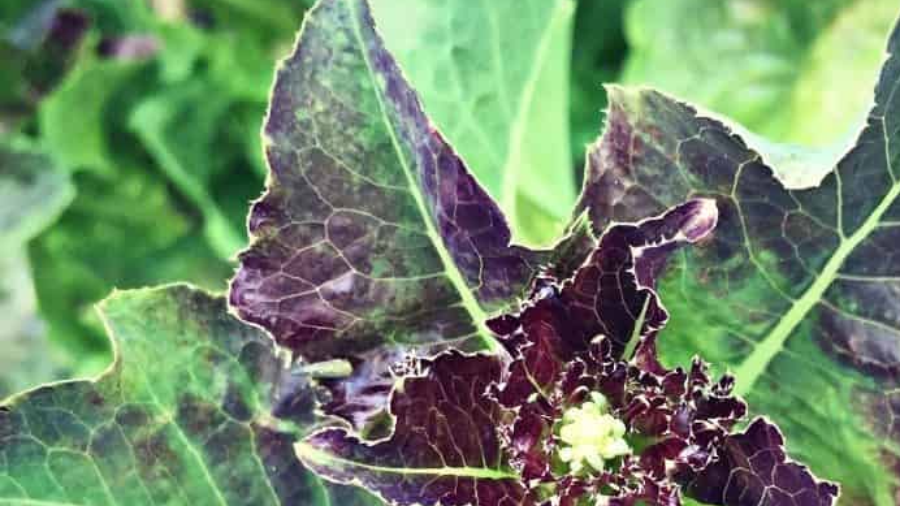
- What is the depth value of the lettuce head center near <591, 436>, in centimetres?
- 41.5 centimetres
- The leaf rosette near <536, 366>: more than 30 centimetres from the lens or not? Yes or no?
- yes
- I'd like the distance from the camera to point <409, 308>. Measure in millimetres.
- 427 millimetres
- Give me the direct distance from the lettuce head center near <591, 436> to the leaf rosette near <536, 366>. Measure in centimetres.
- 1.8 centimetres
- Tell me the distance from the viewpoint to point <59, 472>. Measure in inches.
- 16.8 inches
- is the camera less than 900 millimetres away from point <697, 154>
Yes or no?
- yes
